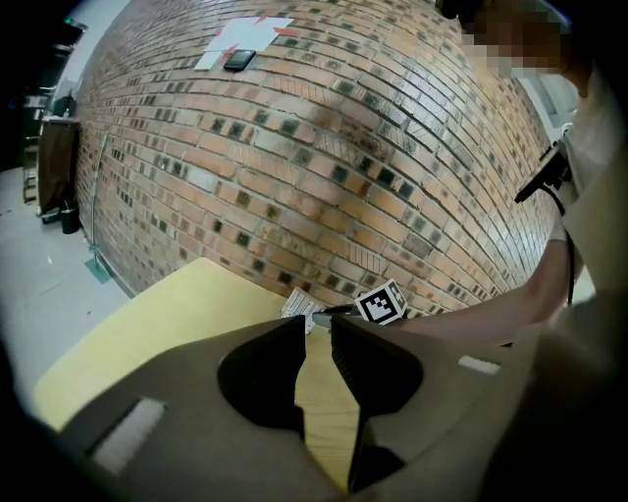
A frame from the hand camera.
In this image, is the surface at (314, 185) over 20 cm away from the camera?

yes

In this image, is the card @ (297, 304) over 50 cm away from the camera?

no

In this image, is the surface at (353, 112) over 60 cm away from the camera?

no

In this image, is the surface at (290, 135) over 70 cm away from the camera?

no

